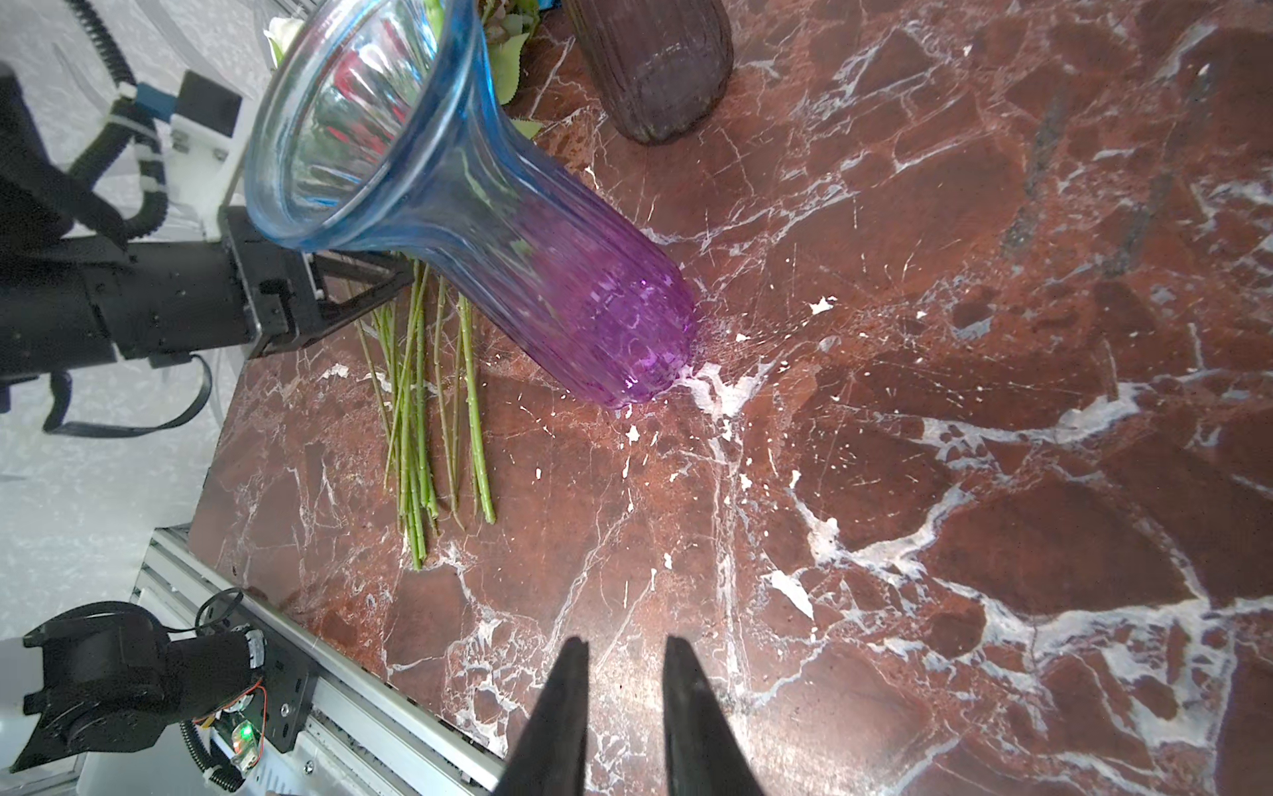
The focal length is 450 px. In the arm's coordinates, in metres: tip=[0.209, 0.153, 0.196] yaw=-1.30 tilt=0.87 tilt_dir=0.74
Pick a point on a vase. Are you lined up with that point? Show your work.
Vase: pixel (391, 161)
Where the gripper would land if lowered vertically: (773, 583)
Offset right in the picture ≈ -0.050 m
Offset up in the picture ≈ 0.115 m
Picture right, in the arm's axes = (cos(yaw), sin(yaw)) = (cos(-1.30), sin(-1.30)) = (0.267, -0.964)
Picture up, in the arm's axes = (-sin(yaw), cos(yaw)) = (0.964, 0.267)
Move = offset right × picture right + offset up × picture up = -0.050 × (0.267, -0.964) + 0.115 × (0.964, 0.267) = (0.098, 0.079) m
Target = tip + move = (0.209, 0.153) + (0.098, 0.079) = (0.307, 0.232) m
Distance to move = √(0.098² + 0.079²) = 0.126 m
Lined up (within 0.02 m)? 0.126 ≥ 0.02, so no
